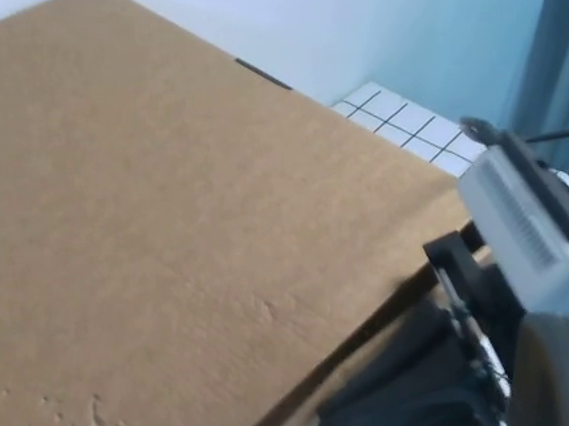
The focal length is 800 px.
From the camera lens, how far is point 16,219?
0.423 m

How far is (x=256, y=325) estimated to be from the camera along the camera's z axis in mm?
380

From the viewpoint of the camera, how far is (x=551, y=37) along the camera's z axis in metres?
1.423

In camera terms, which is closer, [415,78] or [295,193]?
[295,193]

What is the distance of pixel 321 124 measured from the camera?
48.9cm

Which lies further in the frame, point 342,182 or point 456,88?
point 456,88

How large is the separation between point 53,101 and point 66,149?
0.161 feet

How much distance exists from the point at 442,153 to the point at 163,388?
63.1 cm

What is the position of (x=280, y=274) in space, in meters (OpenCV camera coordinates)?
(-0.002, 0.031, 0.403)

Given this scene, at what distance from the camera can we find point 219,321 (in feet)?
1.248

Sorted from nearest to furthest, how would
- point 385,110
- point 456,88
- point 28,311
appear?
point 28,311
point 385,110
point 456,88

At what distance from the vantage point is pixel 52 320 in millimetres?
377

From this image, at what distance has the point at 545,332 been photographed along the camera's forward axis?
4.20 inches

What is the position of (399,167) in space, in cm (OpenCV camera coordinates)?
(6.6, -2.6, 46.3)

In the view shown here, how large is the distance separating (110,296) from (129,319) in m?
0.017

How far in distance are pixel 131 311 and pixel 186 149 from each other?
4.74 inches

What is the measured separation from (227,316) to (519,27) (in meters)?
1.051

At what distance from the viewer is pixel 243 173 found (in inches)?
17.94

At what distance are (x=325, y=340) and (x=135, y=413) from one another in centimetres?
9.2

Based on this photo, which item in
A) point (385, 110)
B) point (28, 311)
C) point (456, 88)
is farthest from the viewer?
point (456, 88)

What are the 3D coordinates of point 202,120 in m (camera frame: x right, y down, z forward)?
(-0.050, -0.057, 0.488)

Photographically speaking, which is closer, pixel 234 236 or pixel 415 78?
pixel 234 236

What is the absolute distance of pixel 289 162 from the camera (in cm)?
46.3
